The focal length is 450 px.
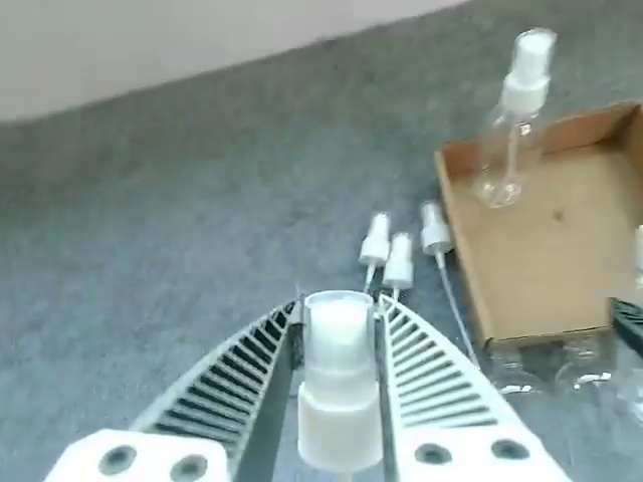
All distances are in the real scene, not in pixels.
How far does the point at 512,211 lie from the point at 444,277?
0.262ft

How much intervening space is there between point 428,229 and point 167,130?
30.2cm

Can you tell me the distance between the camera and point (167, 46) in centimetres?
47.6

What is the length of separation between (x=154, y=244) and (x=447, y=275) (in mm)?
270

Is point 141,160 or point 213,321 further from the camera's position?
point 141,160

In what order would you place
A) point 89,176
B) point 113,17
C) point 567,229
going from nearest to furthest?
point 567,229 < point 113,17 < point 89,176

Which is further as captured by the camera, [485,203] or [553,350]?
[485,203]

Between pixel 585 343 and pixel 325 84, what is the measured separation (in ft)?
1.06

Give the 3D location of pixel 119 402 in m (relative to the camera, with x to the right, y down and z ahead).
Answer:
(-0.167, 0.134, 0.377)

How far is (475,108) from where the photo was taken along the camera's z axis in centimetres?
40.7

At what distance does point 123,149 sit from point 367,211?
282 millimetres

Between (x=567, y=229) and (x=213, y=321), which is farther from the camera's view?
(x=213, y=321)

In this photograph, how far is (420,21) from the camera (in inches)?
18.11

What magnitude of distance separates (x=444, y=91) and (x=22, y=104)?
0.47 metres

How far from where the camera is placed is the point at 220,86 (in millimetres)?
492

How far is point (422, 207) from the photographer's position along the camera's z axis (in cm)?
36.7

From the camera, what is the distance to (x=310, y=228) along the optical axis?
399 mm

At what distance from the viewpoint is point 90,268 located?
1.442 feet

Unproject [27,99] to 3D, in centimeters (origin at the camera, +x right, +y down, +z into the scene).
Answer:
(-33.7, -16.1, 52.2)

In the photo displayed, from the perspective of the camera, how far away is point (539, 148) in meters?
0.31

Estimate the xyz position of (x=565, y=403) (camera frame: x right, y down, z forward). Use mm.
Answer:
(162, 108, 301)

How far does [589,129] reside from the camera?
1.147 feet

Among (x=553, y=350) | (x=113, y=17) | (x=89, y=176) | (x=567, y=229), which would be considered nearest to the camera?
(x=553, y=350)
